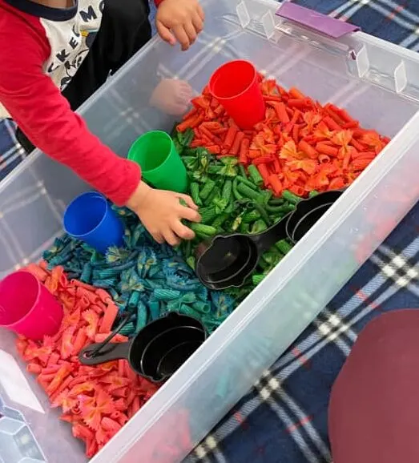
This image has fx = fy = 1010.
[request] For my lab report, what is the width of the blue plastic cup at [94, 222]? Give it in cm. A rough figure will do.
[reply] 7 centimeters wide.
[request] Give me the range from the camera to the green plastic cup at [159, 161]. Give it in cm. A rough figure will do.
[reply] I'd estimate 159 centimeters.
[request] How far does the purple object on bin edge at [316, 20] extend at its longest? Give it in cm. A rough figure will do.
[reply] Roughly 13 centimeters at its longest.
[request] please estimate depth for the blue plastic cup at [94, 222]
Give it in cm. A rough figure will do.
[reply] Estimated at 158 centimeters.
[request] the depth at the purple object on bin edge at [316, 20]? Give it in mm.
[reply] I'd estimate 1524 millimeters.
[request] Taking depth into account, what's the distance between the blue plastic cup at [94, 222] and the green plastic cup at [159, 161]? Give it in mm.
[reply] Around 141 millimeters, point to point.
